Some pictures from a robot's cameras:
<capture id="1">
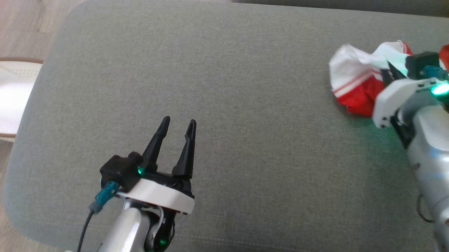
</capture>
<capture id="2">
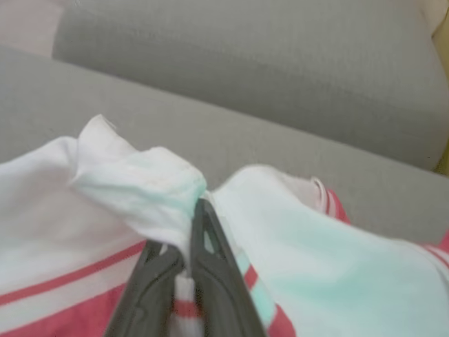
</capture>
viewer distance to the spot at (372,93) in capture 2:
43.4 centimetres
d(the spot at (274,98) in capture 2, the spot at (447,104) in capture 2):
21.9 centimetres
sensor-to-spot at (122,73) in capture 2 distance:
44.3 centimetres
